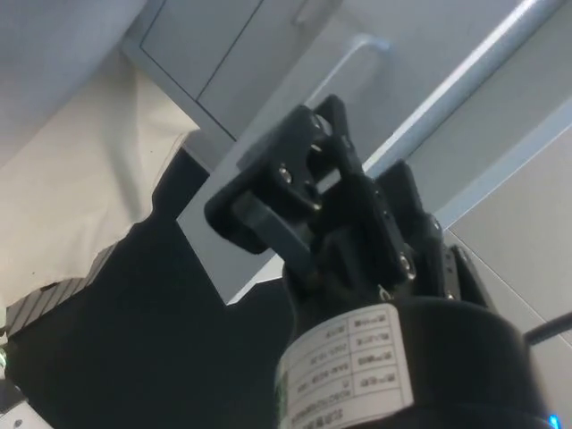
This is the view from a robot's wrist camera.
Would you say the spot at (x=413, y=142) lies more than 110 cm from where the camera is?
Nope

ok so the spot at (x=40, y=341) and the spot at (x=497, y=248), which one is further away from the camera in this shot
The spot at (x=497, y=248)

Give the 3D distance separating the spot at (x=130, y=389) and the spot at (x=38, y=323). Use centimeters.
About 22.2 cm

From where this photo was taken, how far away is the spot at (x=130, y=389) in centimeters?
About 109.3 cm

